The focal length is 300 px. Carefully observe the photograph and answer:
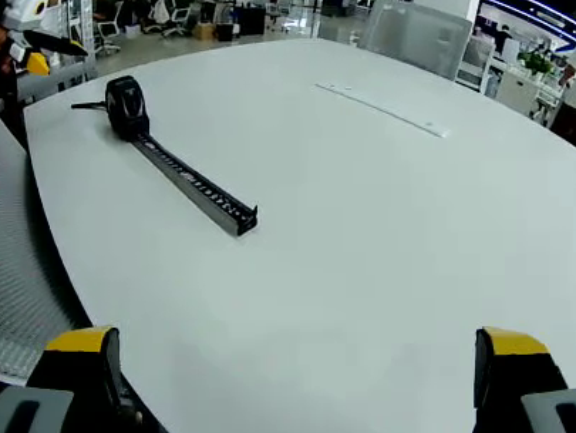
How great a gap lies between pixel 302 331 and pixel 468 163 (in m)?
0.42

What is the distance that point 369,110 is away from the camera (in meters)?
0.57

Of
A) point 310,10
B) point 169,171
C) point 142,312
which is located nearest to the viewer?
point 142,312

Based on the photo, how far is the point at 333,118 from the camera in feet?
1.68

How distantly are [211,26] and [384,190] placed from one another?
4518 mm

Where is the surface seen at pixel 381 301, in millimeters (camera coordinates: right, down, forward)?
(81, 75, 247)

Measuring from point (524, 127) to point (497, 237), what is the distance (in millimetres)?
670

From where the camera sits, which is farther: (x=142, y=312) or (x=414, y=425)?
(x=142, y=312)

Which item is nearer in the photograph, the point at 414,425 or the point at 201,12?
the point at 414,425

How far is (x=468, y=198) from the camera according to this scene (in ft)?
1.23

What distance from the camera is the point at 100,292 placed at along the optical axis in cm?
21.8

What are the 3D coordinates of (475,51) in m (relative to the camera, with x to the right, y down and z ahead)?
(1.777, -1.500, 2.117)

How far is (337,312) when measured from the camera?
23.6cm

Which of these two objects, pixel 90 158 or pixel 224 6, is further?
pixel 224 6

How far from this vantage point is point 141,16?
3.85 meters

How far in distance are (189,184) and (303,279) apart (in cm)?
16.2

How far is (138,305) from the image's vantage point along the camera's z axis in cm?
21.7

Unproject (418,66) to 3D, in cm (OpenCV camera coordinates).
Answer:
(50.7, -56.7, 97.7)

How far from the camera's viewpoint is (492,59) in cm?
217.5

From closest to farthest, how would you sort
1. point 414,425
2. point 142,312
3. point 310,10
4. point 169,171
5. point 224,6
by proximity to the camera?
point 414,425 → point 142,312 → point 169,171 → point 224,6 → point 310,10

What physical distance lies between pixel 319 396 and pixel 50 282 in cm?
25.7

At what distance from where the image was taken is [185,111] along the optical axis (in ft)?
1.58

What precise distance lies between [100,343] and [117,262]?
0.603 feet
